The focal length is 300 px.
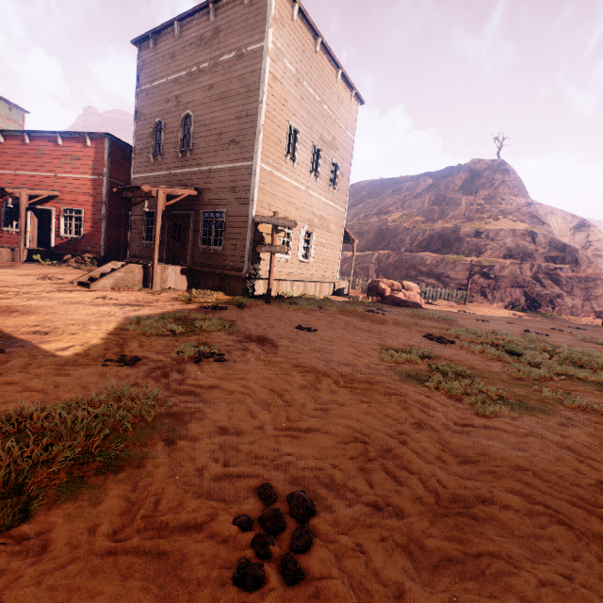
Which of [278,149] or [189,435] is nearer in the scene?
[189,435]

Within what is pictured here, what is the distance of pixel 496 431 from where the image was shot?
322cm

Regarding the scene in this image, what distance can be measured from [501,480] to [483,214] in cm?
3814

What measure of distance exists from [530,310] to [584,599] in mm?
23033

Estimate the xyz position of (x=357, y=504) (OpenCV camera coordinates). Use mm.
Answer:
(366, 1325, 1968)

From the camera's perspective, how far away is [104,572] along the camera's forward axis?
139cm

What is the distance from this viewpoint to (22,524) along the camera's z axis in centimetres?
155

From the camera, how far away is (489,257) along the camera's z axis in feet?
82.4

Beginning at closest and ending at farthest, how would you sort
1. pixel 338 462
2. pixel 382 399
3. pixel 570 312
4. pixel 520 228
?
pixel 338 462 → pixel 382 399 → pixel 570 312 → pixel 520 228

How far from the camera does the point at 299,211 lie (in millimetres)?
13539

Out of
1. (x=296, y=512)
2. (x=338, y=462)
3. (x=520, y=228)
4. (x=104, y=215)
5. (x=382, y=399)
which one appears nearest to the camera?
(x=296, y=512)

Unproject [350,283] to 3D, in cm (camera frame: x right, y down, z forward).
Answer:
(314, -119, 1952)

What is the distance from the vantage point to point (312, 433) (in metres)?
2.80

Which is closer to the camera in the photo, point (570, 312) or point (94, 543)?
point (94, 543)

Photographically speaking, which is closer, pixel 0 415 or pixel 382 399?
pixel 0 415

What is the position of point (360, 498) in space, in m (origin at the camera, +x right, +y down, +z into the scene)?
(0.39, 1.32, 2.01)

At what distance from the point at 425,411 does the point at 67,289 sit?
10646 millimetres

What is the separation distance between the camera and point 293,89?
39.2ft

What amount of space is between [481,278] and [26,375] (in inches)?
1000

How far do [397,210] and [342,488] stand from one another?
4501cm

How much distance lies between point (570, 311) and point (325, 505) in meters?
27.1

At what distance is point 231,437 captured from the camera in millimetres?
2564

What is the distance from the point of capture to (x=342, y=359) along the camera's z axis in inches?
207
